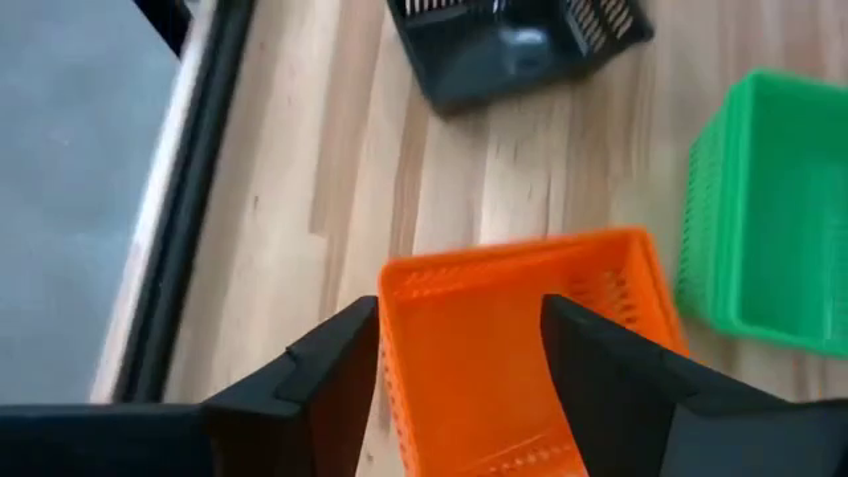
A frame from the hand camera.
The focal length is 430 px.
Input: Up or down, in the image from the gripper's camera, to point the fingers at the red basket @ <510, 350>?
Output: down
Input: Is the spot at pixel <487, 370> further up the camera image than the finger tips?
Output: no
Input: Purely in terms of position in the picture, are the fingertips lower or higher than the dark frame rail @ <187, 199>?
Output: lower
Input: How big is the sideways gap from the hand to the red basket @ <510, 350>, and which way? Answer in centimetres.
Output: right by 4.2 cm
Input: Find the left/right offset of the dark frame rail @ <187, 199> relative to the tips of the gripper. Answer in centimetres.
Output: left by 16.5 cm
